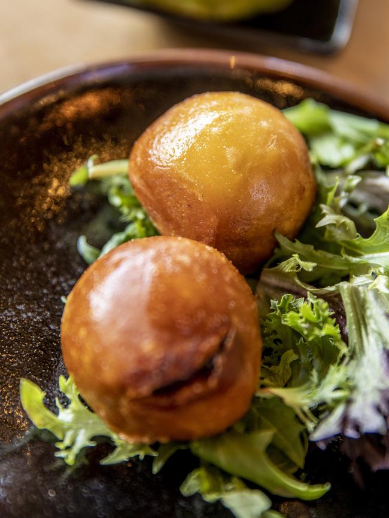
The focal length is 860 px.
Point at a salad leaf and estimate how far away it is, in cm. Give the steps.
Location: (254, 463)
Endpoints: (194, 441), (322, 495)
Size in pixels = √((322 - 194)² + (495 - 441)²) = 139 px
Real size ≈ 3.5 cm
Depth = focal length · real size / size in pixels = 860 · 3.5 / 139 = 21.7 cm
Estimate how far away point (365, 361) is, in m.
0.23
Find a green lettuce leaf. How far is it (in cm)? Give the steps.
Location: (304, 357)
Endpoints: (291, 295), (314, 428)
Size in pixels = √((314 - 291)² + (428 - 295)²) = 135 px
Real size ≈ 3.7 cm
Depth = focal length · real size / size in pixels = 860 · 3.7 / 135 = 23.6 cm
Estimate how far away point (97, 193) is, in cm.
29.1
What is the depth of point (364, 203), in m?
0.29
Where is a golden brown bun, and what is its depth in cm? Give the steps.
Location: (164, 340)
Endpoints: (119, 247), (209, 435)
Size in pixels = √((209 - 119)² + (435 - 247)²) = 208 px
Real size ≈ 5.1 cm
Depth = focal length · real size / size in pixels = 860 · 5.1 / 208 = 21.1 cm
